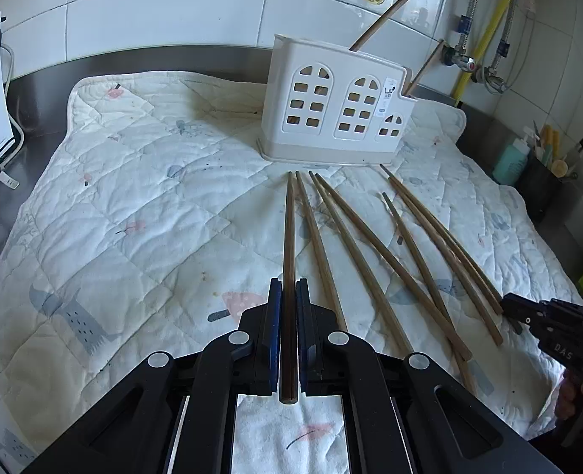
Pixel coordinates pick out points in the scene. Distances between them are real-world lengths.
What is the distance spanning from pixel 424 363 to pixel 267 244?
0.509 feet

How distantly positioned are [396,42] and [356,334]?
484 mm

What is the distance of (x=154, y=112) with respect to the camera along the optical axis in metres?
0.317

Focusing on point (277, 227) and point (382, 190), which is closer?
point (277, 227)

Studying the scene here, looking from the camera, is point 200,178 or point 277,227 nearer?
point 277,227

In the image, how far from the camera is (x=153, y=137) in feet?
0.945

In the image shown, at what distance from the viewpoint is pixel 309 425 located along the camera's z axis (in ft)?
0.389

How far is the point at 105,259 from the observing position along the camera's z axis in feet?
0.524

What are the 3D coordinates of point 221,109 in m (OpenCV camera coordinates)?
(-0.108, -0.193, 0.354)

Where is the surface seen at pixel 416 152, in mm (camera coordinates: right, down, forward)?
(224, -148, 414)

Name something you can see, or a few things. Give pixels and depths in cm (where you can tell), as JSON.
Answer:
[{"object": "steel counter", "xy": [40, 86]}, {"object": "white tiled wall", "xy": [169, 10], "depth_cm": 24.0}, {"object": "white quilted mat", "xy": [152, 209], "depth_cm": 20.4}, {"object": "yellow pipe", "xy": [496, 18]}]

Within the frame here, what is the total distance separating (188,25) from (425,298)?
0.453 meters

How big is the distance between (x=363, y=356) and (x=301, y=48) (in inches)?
9.98

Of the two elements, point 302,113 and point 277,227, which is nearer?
point 277,227

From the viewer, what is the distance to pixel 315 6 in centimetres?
28.9

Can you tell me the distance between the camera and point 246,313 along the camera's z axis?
99 millimetres

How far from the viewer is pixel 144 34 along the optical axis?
25.5cm

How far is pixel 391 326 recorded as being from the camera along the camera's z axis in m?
0.171
